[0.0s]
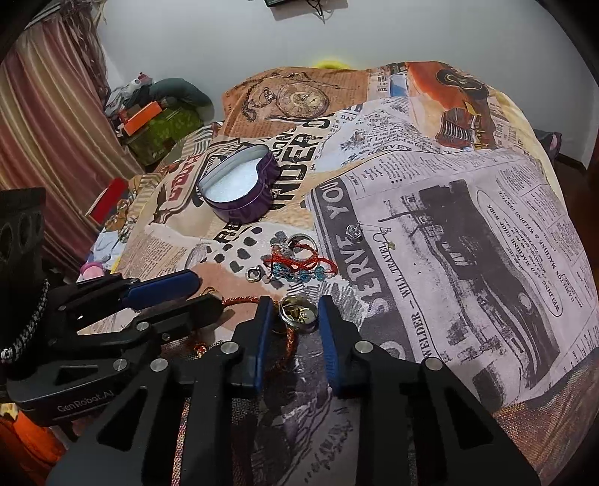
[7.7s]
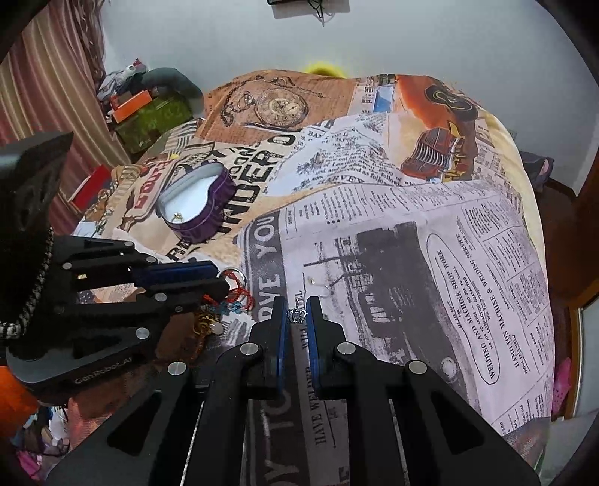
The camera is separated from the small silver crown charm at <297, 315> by 14.0 cm.
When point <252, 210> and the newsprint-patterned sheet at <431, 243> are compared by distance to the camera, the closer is the newsprint-patterned sheet at <431, 243>.
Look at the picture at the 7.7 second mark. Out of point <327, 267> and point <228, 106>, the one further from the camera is point <228, 106>.
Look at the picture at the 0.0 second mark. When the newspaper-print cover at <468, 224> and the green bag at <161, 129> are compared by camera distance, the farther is the green bag.
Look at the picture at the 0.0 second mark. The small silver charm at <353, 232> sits 15.7 cm from the camera.
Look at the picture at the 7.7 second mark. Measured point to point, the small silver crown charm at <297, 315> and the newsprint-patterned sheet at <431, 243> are 12.7 cm apart.
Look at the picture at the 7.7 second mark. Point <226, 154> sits 37.8 cm from the camera.
